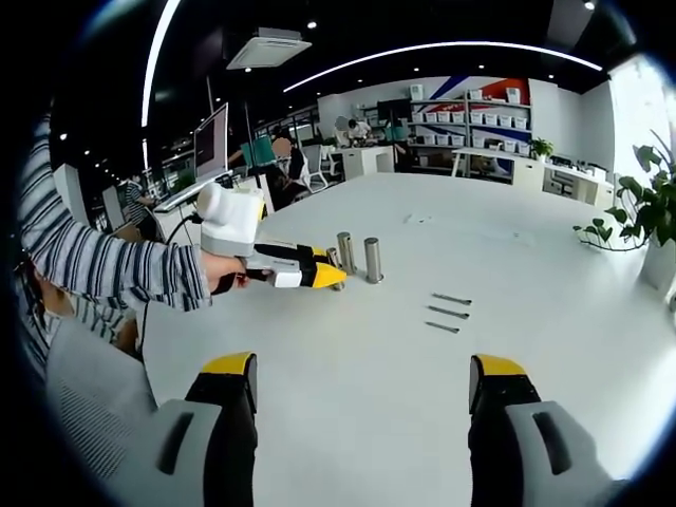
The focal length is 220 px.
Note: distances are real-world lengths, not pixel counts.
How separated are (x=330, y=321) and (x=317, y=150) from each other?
2.77 m

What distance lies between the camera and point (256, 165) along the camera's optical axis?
1.74m

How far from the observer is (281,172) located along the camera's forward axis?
8.153 feet

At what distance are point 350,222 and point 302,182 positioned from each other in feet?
7.36

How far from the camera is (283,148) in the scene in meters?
2.03

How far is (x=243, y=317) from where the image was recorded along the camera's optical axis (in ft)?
0.94

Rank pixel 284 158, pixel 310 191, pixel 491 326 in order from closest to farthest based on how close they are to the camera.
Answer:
pixel 491 326
pixel 284 158
pixel 310 191

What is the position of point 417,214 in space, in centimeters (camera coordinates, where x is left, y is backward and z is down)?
(-16.4, -53.5, -11.1)

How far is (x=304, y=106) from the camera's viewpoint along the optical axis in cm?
530.1

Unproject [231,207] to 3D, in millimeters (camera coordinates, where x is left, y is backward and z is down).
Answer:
(118, -194, -51)

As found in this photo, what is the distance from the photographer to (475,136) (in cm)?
380.5

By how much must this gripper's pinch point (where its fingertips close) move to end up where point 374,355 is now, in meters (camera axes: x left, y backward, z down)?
(-0.019, -0.090, 0.037)

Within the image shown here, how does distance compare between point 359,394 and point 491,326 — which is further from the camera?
point 491,326

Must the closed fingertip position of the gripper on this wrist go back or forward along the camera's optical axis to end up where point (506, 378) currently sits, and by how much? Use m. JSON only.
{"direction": "back", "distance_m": 0.029}

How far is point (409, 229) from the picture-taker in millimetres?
464

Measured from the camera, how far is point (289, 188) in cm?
249.6

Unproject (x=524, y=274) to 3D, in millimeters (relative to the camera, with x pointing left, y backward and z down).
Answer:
(-277, -282, 23)

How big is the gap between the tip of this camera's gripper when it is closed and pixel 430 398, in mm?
98

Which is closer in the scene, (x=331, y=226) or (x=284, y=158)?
(x=331, y=226)

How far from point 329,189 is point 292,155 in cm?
169.0

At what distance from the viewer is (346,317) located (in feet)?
0.88

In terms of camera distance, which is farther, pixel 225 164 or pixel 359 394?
pixel 225 164

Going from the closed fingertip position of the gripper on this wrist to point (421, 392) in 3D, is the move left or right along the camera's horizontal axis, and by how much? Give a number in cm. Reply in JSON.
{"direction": "right", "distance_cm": 6.0}

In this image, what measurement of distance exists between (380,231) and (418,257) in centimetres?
13.0

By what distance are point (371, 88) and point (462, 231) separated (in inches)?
240.73

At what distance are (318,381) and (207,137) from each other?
0.89 metres

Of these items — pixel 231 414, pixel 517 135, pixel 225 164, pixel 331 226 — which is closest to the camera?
pixel 231 414
